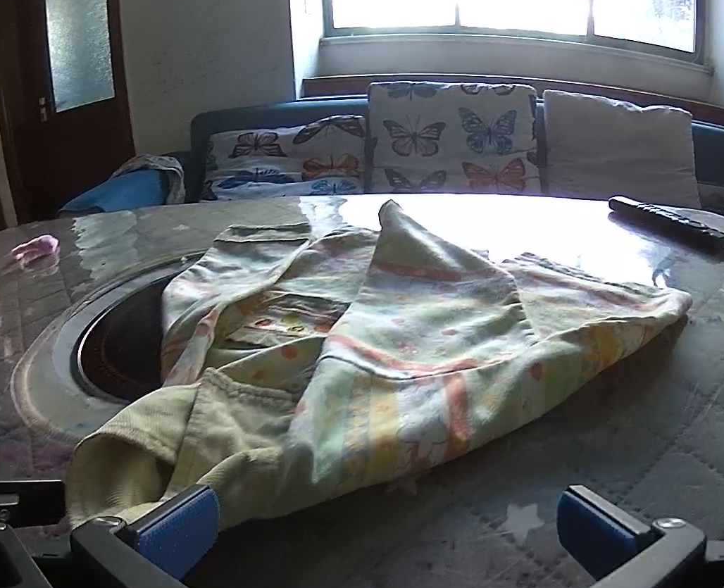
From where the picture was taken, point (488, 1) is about 248.0 centimetres away.
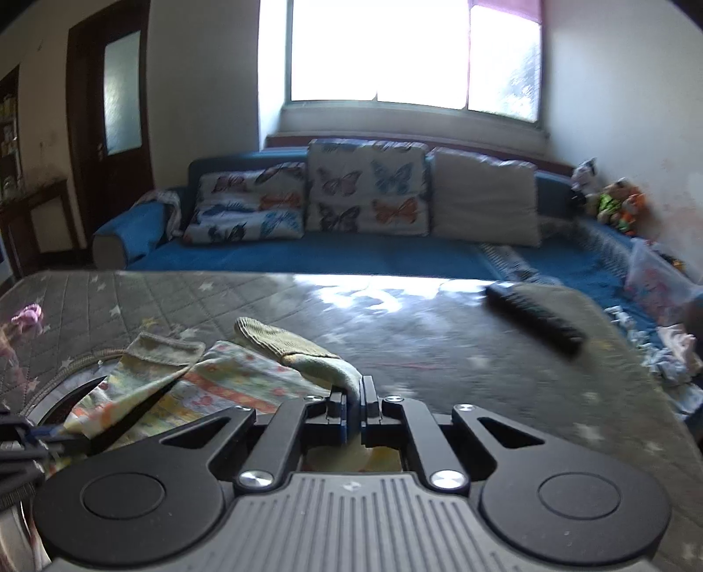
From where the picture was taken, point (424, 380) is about 30.2 centimetres away.
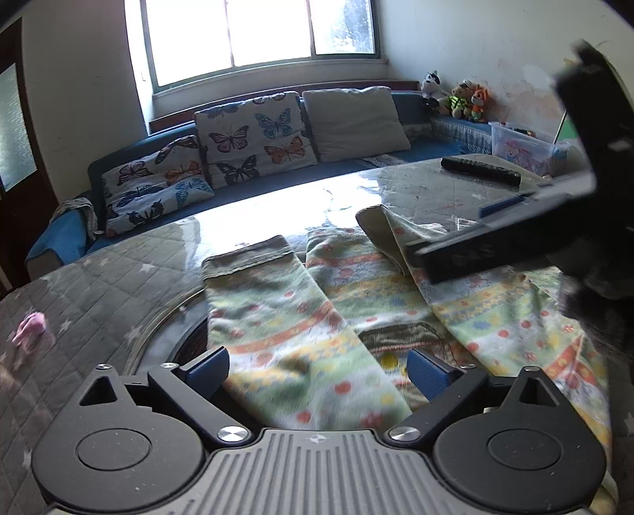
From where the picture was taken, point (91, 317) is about 27.0 centimetres away.
